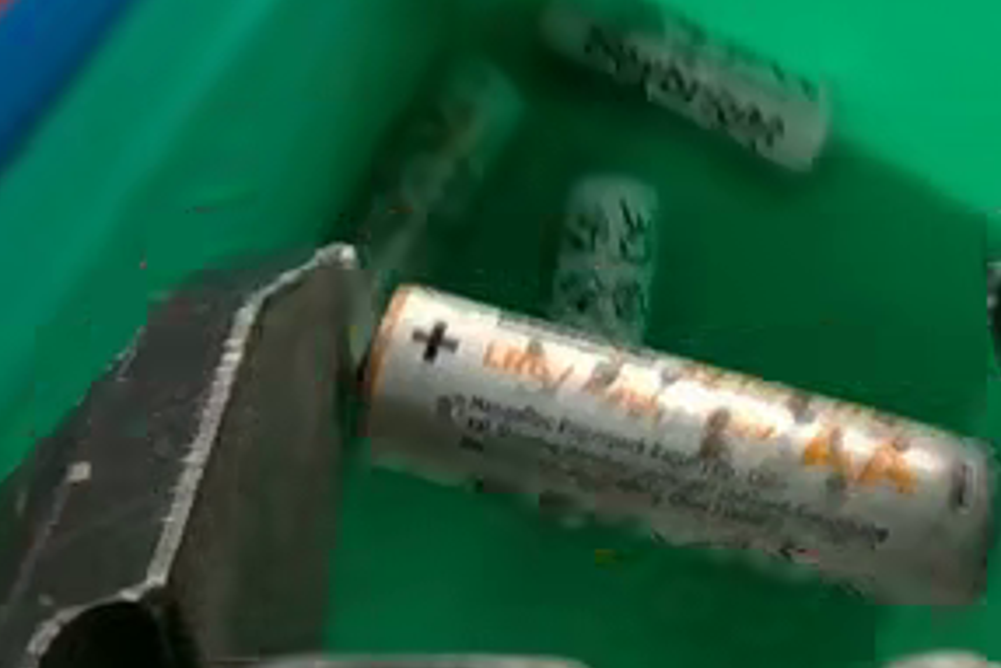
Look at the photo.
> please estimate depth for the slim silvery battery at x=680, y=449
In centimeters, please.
11.1 centimeters
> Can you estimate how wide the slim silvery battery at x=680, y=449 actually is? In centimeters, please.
1.5 centimeters
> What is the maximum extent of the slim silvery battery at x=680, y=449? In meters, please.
0.051 meters
